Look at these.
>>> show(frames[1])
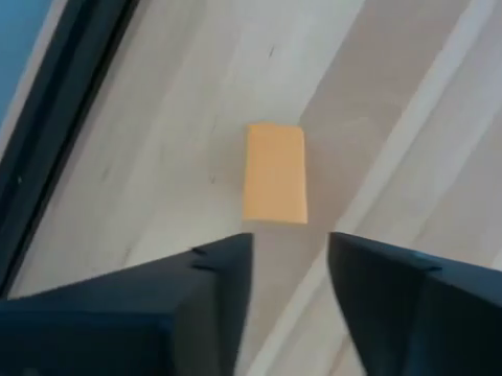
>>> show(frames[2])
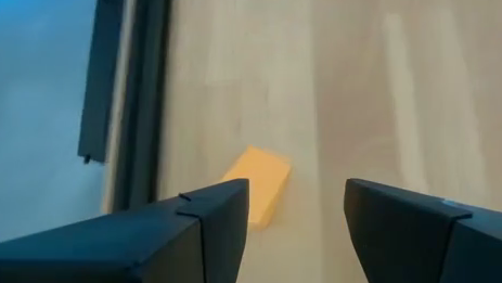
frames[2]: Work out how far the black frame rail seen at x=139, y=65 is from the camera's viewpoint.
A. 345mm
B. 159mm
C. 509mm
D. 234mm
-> D
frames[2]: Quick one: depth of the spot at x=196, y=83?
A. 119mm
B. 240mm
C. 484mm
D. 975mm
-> B
